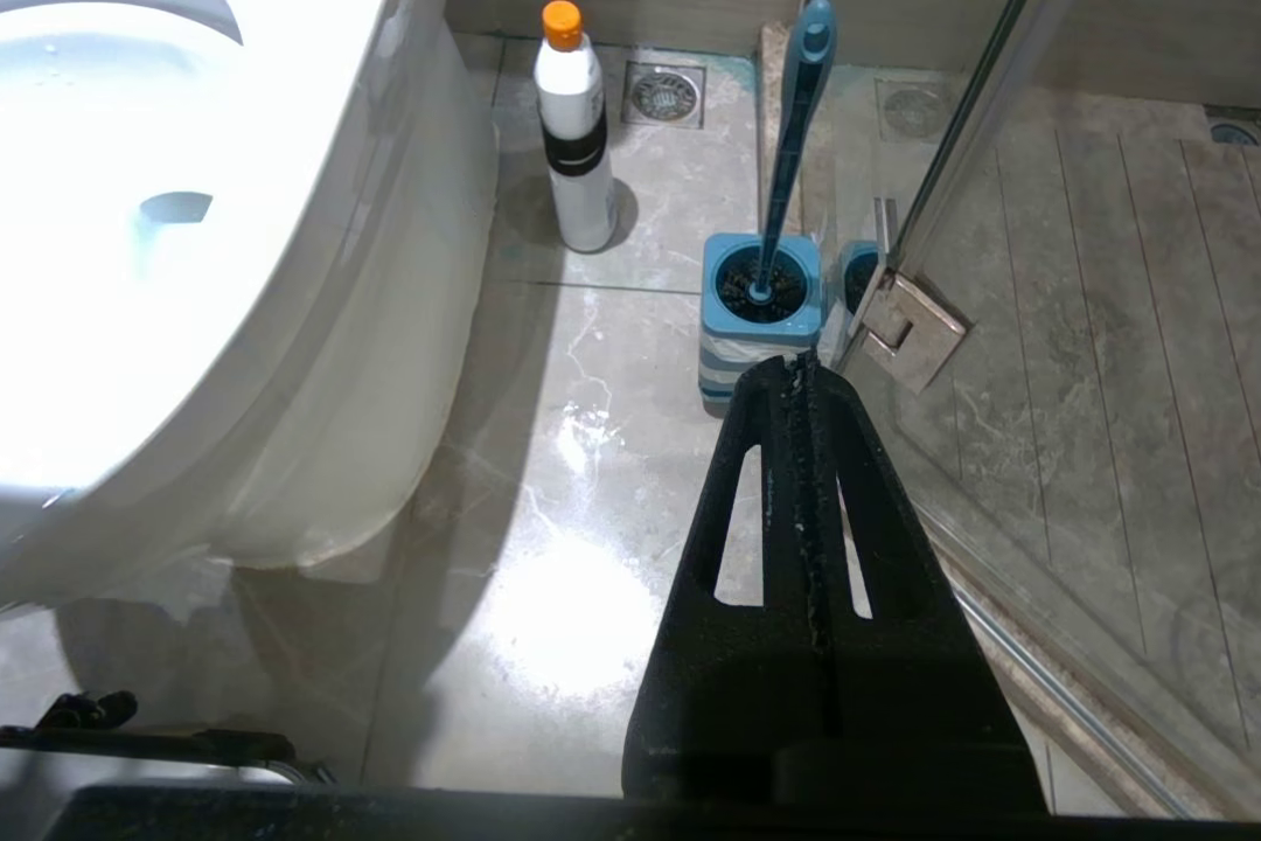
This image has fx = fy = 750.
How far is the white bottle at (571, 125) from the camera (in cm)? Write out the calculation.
Physical size ≈ 5.8 cm
Opposite edges: (543, 130), (606, 120)
Size in the image = √((606 - 543)² + (130 - 120)²) = 64 px
Distance from the camera = focal length · physical size / size in the image = 750 · 5.8 / 64 = 68.0 cm
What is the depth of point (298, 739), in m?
0.65
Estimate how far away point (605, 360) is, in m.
0.79
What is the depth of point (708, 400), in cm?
74.0
